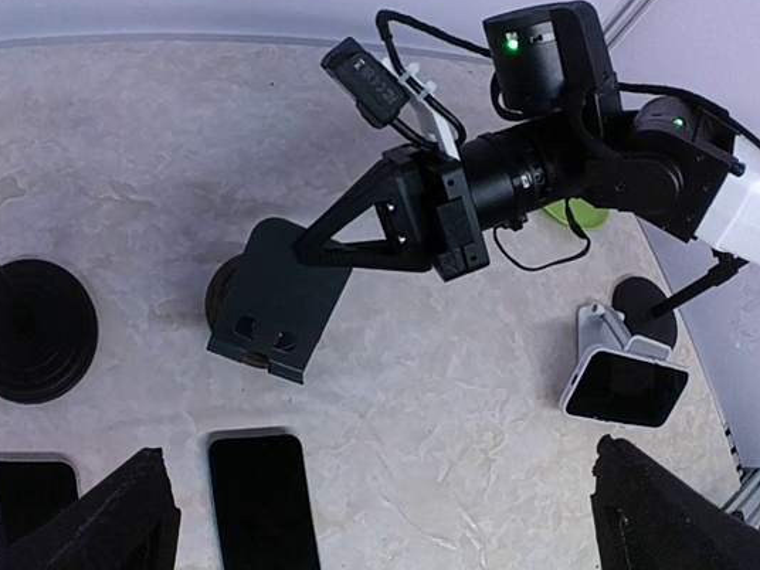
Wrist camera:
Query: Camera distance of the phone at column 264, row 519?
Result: ~30.9 cm
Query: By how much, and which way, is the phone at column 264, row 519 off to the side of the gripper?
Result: left: 8.1 cm
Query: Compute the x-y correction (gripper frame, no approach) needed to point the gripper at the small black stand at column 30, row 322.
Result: left: 25.0 cm / down: 10.3 cm
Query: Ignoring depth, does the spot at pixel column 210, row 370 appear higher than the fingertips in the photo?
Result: yes
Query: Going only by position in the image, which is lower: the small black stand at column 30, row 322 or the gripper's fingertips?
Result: the gripper's fingertips
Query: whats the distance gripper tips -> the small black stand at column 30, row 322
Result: ~32.3 cm
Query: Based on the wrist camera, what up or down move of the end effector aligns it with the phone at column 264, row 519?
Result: down: 23.3 cm
